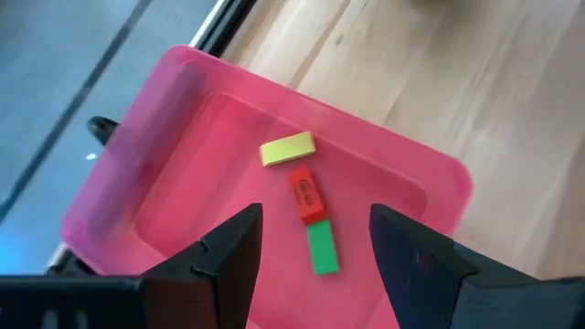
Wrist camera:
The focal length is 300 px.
**Question:** Tell me the sideways distance I'd have to cover to line up with the pink bin @ (164, 183). (Unit: cm) Format: JSON Positive means right.
**Answer:** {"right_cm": -14.2}

**Question:** What distance along the pointing axis separates the jaws from the pink bin @ (164, 183) (cm)? Format: JSON
**Answer:** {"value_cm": 17.7}

